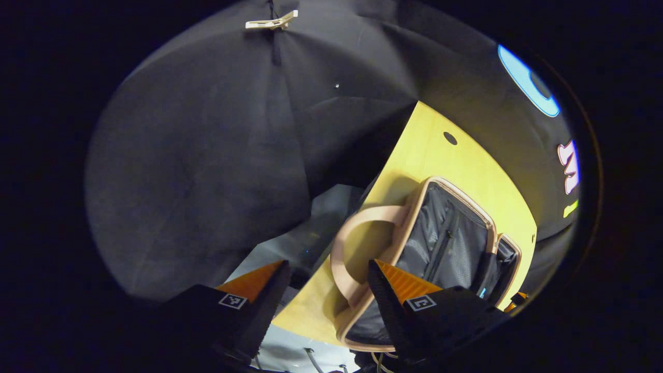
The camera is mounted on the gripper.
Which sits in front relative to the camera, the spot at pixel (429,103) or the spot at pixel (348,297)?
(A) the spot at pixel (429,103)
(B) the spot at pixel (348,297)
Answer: (B) the spot at pixel (348,297)
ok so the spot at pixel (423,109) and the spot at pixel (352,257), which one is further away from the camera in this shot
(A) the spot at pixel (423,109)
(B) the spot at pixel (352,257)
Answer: (A) the spot at pixel (423,109)
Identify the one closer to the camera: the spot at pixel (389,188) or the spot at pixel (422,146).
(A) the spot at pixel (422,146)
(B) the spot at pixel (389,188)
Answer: (B) the spot at pixel (389,188)
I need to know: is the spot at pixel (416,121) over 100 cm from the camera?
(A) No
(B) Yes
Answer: (A) No
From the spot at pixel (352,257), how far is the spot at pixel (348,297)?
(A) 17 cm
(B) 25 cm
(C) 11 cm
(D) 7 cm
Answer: (D) 7 cm
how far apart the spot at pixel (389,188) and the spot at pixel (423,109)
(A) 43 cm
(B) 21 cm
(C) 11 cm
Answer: (A) 43 cm
